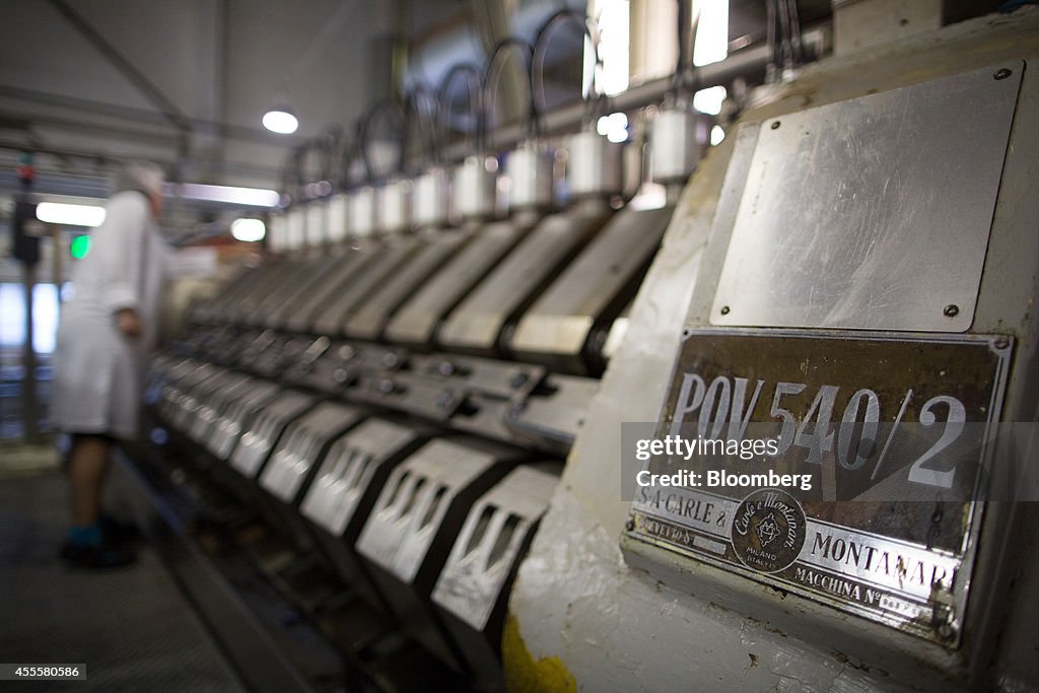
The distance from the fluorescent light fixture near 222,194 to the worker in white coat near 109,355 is 1.97m.
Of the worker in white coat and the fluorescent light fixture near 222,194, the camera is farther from the fluorescent light fixture.
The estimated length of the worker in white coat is 1.76m.
